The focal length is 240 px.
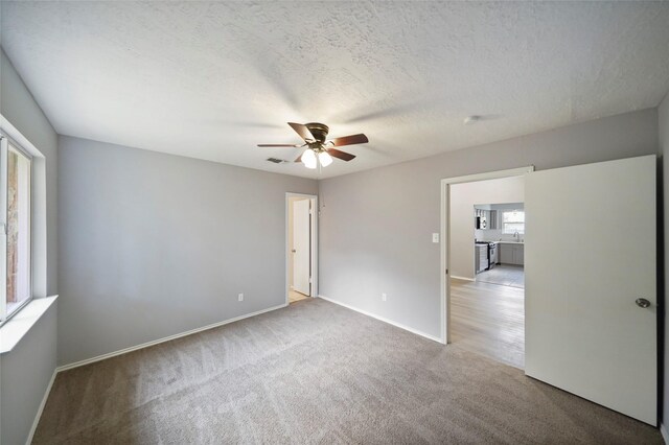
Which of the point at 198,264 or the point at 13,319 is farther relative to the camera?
the point at 198,264

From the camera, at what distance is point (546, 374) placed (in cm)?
233

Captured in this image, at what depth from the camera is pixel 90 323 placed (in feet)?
8.77

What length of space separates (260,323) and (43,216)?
267 cm

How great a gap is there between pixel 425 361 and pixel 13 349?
3233 millimetres

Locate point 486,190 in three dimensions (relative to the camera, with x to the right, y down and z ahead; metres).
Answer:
(4.19, -0.88, 6.68)

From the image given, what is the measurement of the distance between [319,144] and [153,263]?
264 cm

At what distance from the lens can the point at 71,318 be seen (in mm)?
2572

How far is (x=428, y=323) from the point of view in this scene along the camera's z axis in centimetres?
332

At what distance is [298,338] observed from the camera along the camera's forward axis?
10.6ft

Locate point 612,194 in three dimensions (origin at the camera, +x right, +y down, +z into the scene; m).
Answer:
(2.28, -0.23, 2.00)

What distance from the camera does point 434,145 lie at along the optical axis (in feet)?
9.54

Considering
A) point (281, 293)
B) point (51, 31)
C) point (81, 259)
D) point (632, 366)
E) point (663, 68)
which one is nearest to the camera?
point (51, 31)

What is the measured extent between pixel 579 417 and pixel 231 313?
13.2 ft

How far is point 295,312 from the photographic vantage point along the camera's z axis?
4.17 meters

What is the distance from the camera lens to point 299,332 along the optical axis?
3.40 meters

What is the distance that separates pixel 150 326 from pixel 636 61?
4937 millimetres

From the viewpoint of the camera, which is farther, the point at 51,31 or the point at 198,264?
the point at 198,264

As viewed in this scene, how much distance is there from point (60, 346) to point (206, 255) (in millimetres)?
1626

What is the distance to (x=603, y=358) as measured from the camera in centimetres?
204

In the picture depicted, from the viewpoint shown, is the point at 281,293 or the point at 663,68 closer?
the point at 663,68

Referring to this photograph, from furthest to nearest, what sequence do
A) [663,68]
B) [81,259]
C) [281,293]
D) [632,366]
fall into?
[281,293] → [81,259] → [632,366] → [663,68]

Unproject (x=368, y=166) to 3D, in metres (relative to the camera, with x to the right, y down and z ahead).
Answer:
(0.55, -0.91, 3.95)
